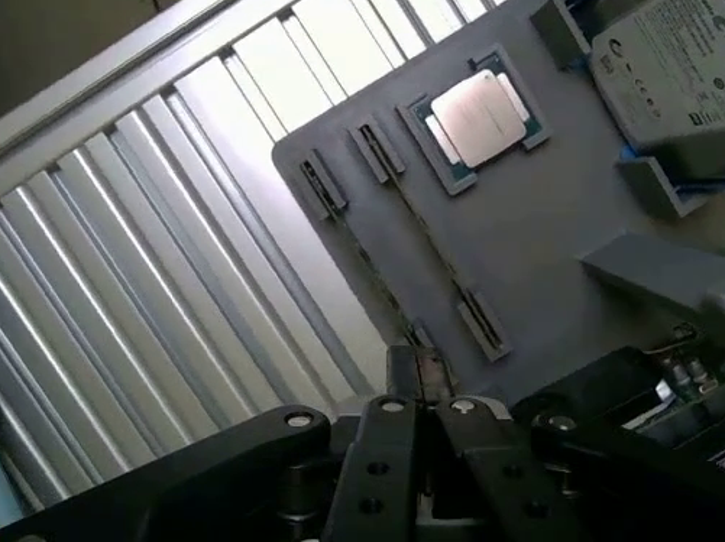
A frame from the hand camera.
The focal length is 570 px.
1. Give me the range from the camera to the square silver processor chip at (479, 119). (in inches) Tell me briefly.
About 11.8 inches from the camera.
2. Find the true width of the square silver processor chip at (479, 119). (in inches) Answer in a sentence.
I'd say 1.9 inches.
3. Estimate the real-world distance between the square silver processor chip at (479, 119) and the hard drive at (708, 35). (in inches) Tell me briefly.
Estimated: 4.6 inches.
